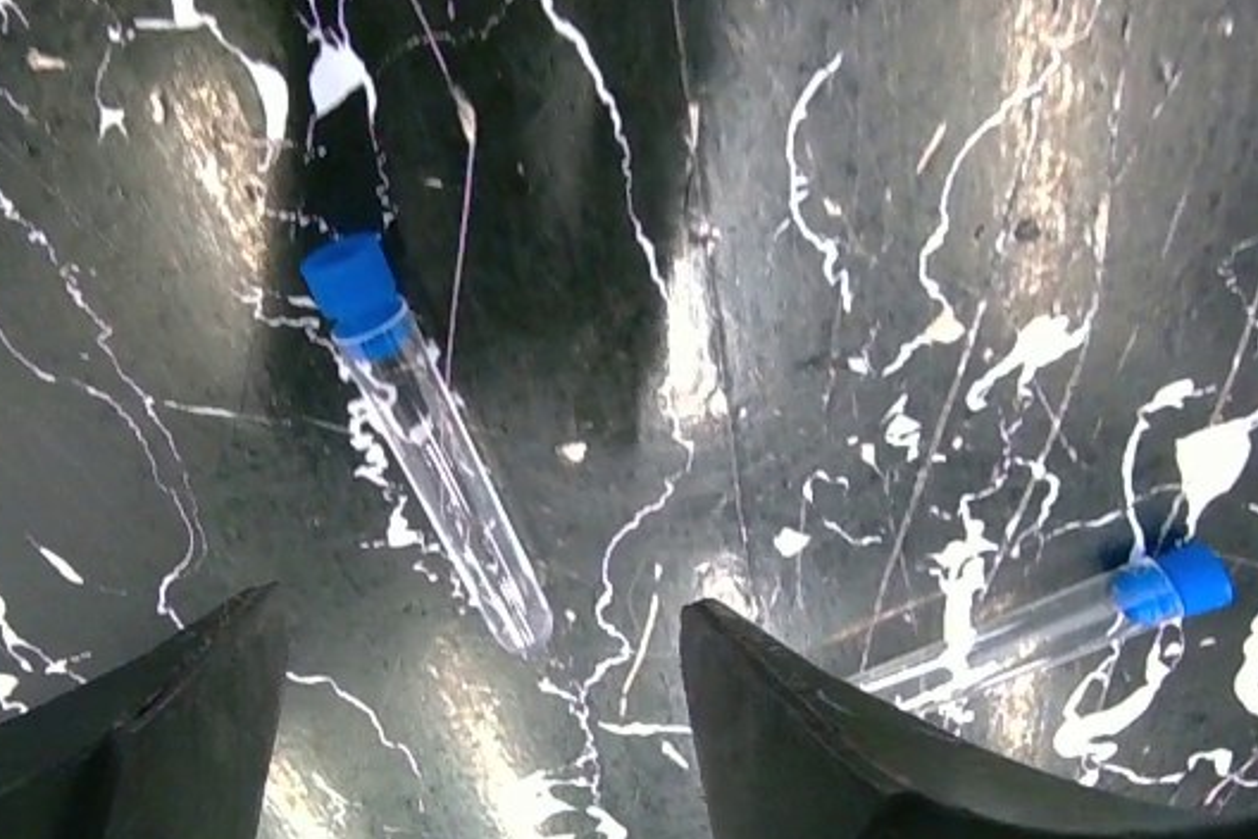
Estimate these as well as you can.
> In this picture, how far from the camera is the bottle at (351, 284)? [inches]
5.5 in
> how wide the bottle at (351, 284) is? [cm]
1.3 cm
